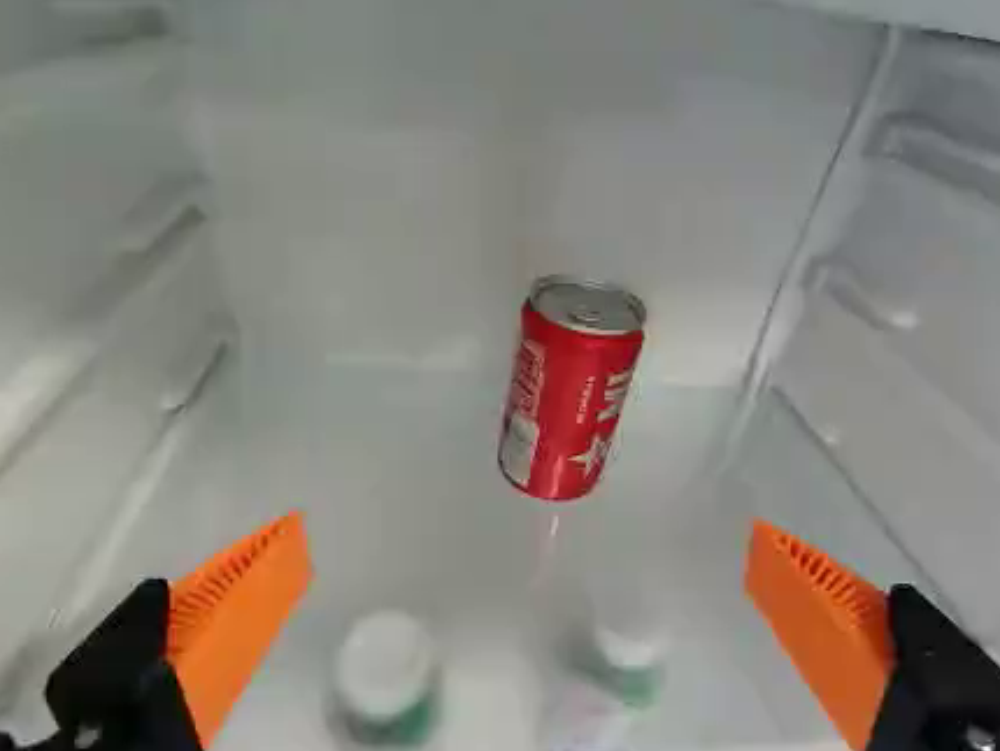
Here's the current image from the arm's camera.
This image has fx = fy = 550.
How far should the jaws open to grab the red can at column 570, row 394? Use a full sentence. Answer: A grasp on the red can at column 570, row 394 requires a jaw opening of about 5.4 cm.
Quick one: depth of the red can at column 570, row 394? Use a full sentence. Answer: The red can at column 570, row 394 has a depth from the camera of 25.4 cm.
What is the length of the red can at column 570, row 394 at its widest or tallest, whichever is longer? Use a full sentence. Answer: The actual length of the red can at column 570, row 394 is close to 11.4 cm.
